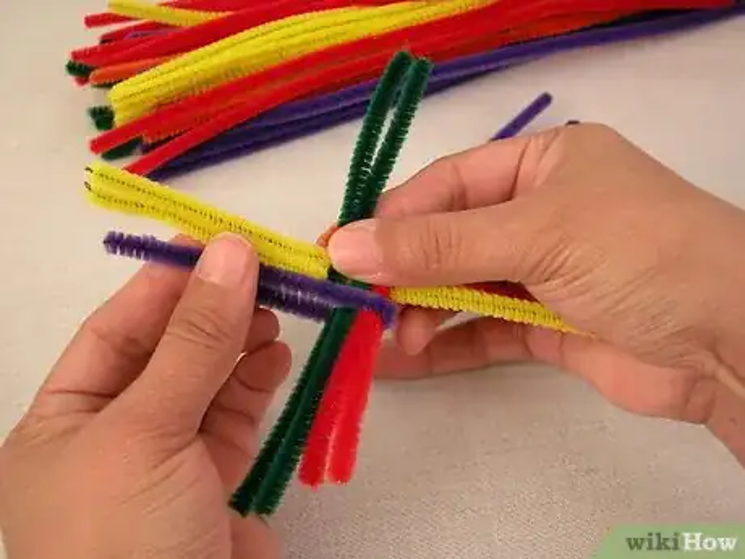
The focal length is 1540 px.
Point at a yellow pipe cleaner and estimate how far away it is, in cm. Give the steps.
Location: (285, 250)
Edge pixels: (86, 182), (567, 328)
Apparent size = sqrt((567 - 86)^2 + (328 - 182)^2) = 503 px
True size: about 15.0 cm
Distance from the camera = focal length * true size / apparent size = 1540 * 15.0 / 503 = 45.9 cm
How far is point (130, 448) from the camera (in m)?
0.427
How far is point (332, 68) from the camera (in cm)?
57.3
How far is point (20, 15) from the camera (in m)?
0.618
